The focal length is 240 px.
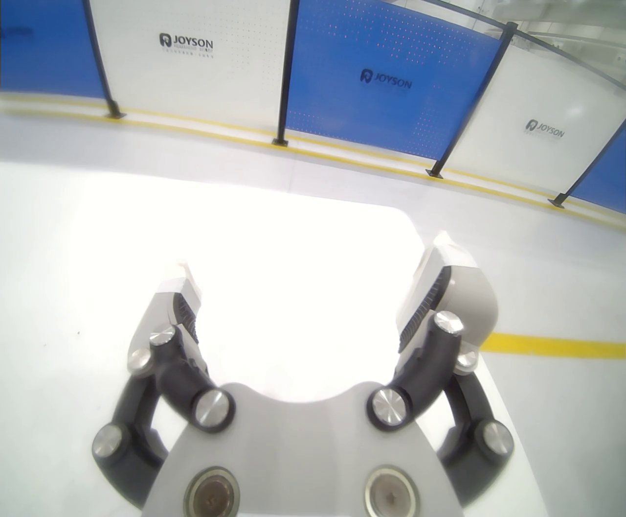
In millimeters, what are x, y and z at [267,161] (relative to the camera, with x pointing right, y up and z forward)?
(-347, 682, 1885)

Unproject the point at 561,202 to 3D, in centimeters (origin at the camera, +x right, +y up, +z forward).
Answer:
(271.3, 47.3, 235.0)

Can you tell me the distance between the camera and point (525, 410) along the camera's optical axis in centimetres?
88.3

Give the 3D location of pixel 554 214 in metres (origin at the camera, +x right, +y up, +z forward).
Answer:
(2.500, 0.328, 2.243)

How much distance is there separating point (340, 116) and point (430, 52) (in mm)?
751

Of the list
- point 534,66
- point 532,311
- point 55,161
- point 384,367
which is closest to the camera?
point 384,367

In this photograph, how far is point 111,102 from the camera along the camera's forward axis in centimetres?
187.1

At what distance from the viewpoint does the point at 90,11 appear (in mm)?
1417

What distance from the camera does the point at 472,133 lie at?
1.980 meters

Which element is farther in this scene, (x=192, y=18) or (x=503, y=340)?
(x=192, y=18)

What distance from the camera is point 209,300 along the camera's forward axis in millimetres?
238

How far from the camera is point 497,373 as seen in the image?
99.0cm

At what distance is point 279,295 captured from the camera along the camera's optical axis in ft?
0.841

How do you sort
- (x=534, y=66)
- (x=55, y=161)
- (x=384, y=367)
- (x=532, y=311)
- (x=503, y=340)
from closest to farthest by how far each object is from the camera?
(x=384, y=367), (x=503, y=340), (x=532, y=311), (x=55, y=161), (x=534, y=66)

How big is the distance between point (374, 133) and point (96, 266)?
2.204 m

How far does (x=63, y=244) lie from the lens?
253 mm

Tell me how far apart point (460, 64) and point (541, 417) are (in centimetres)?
216.3

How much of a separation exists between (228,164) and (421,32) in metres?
1.613

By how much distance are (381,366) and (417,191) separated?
208.5 centimetres

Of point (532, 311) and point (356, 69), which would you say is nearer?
point (532, 311)

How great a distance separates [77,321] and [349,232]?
0.327m

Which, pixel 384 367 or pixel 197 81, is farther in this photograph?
pixel 197 81

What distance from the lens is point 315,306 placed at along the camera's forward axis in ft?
0.832
